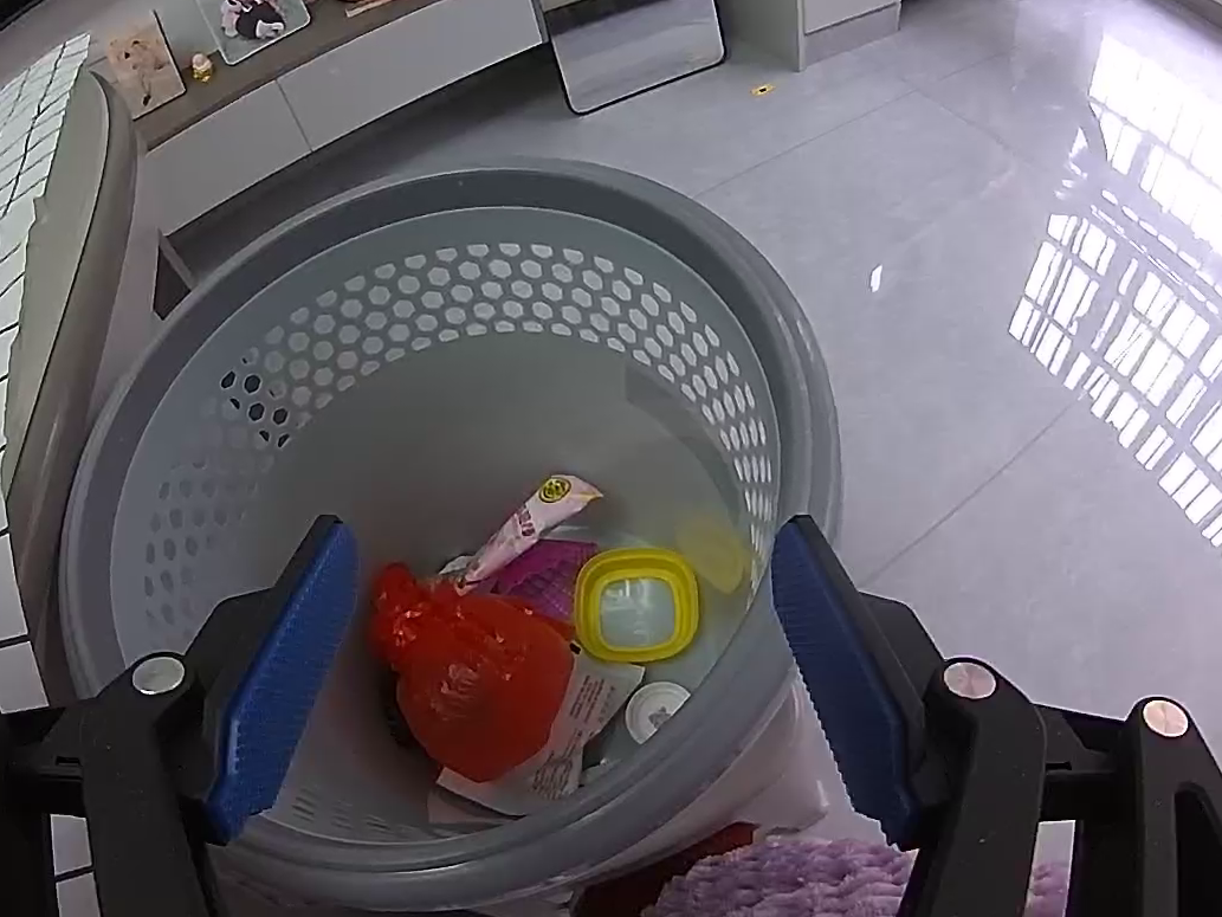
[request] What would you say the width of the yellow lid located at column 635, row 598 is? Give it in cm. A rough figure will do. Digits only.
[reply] 7
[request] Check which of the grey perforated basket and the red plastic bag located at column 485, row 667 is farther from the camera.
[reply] grey perforated basket
